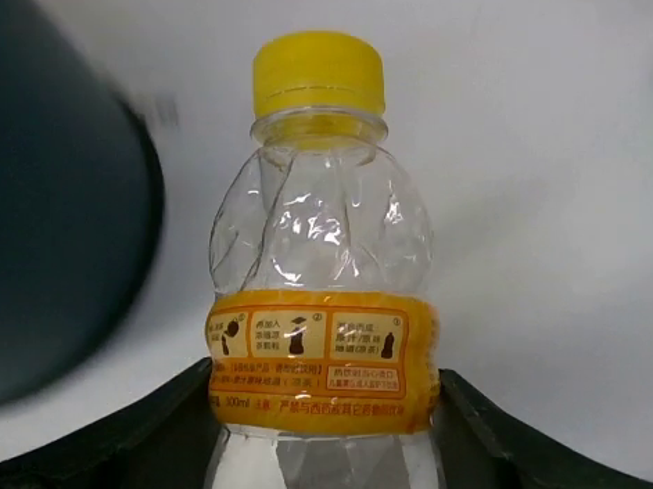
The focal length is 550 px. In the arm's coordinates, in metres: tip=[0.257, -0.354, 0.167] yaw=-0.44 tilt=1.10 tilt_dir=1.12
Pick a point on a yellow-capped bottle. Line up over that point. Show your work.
Yellow-capped bottle: pixel (325, 383)
Spot straight below the gripper: (328, 378)
Gap right in the image ≈ 0.000 m
Gap up in the image ≈ -0.005 m
Image right, in the arm's axes = (cos(yaw), sin(yaw)) = (cos(-0.44), sin(-0.44)) = (0.905, -0.426)
Image up, in the arm's axes = (-sin(yaw), cos(yaw)) = (0.426, 0.905)
Move = gap right · image right + gap up · image up = 0.000 · (0.905, -0.426) + (-0.005) · (0.426, 0.905) = (-0.002, -0.005) m
Target = tip + move = (0.257, -0.354) + (-0.002, -0.005) = (0.255, -0.359) m
Length of the move = √((-0.002)² + (-0.005)²) = 0.005 m
Lined up to begin with (within 0.02 m)? 0.005 < 0.02, so yes
